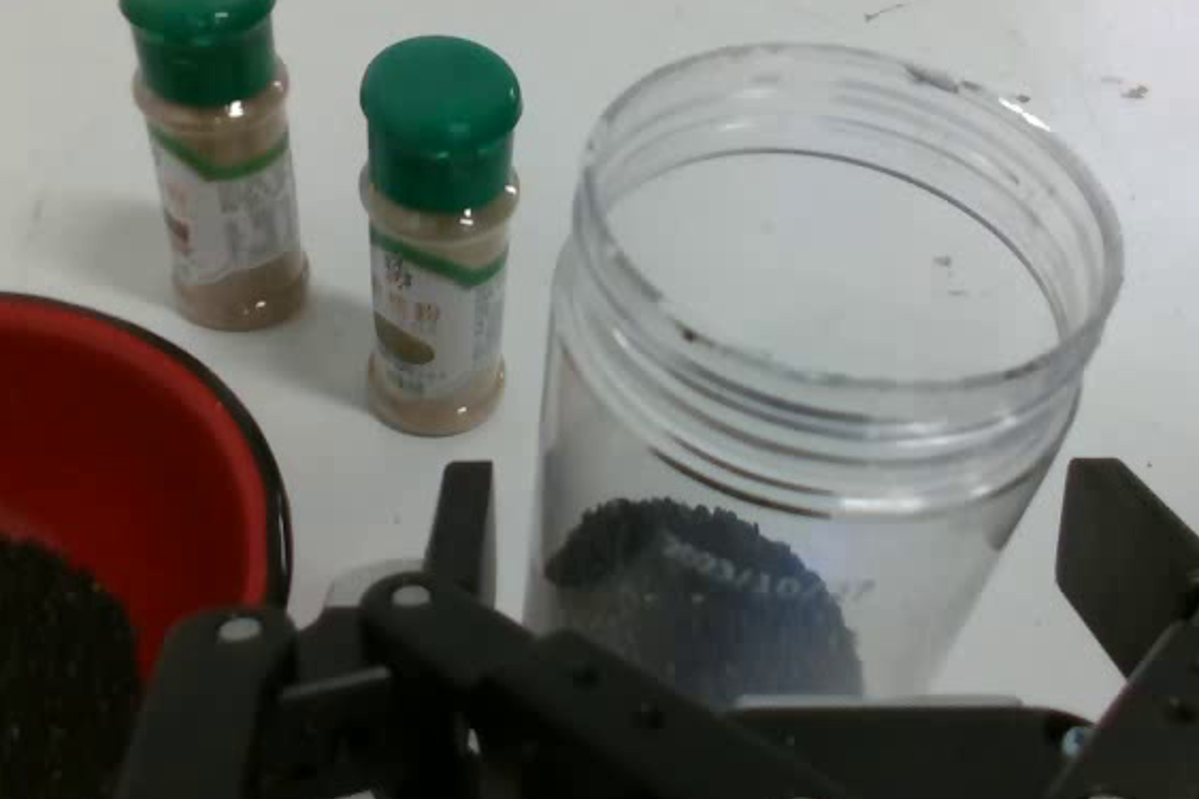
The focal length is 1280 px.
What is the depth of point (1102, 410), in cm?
37.6
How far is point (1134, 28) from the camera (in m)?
0.526
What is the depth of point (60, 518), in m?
0.303
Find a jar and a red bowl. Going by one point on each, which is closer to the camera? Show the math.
Jar: at (844, 469), depth ≈ 13.4 cm
Red bowl: at (54, 427), depth ≈ 29.6 cm
Depths: 13.4 < 29.6
Closer: jar
